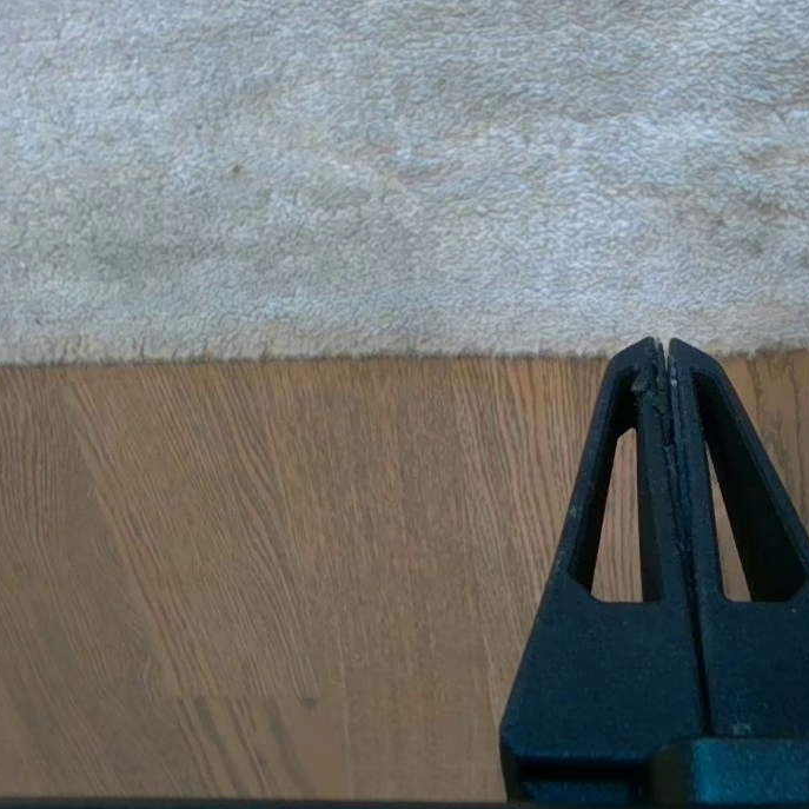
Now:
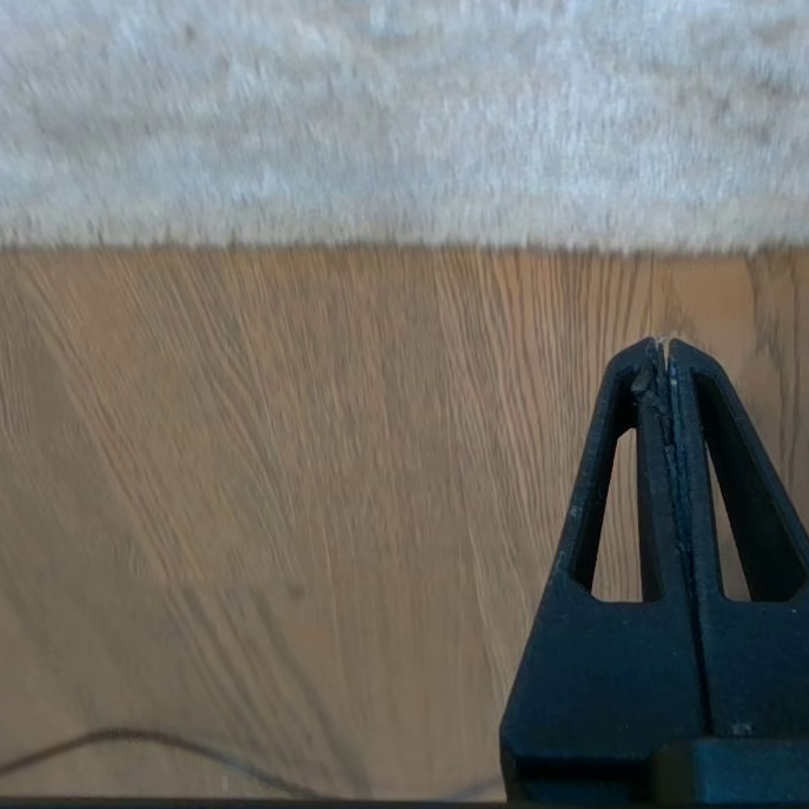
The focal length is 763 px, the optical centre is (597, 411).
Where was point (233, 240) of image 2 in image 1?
[264, 353]
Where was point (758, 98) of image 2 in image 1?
[750, 215]
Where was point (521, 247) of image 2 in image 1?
[533, 355]
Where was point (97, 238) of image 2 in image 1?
[138, 353]
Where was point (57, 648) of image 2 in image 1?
[63, 765]
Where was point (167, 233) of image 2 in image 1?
[204, 347]
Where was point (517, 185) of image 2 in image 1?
[530, 297]
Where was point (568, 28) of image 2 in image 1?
[574, 158]
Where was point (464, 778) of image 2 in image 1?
out of view
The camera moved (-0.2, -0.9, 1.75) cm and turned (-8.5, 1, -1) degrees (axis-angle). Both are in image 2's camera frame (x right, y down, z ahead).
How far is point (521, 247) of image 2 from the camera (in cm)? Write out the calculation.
In image 1: (533, 355)
Lens distortion: small
Without the rotation = (533, 355) rotated by (8.5, -1, 1) degrees = (520, 238)
Parallax in y = 238 - 247 = -9 px, too small to triangulate
Depth ≈ 44.4 cm
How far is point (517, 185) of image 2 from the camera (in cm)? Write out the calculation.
In image 1: (530, 297)
Lens distortion: small
Without the rotation = (530, 297) rotated by (8.5, -1, 1) degrees = (517, 176)
Parallax in y = 176 - 185 = -9 px, too small to triangulate
Depth ≈ 40.8 cm
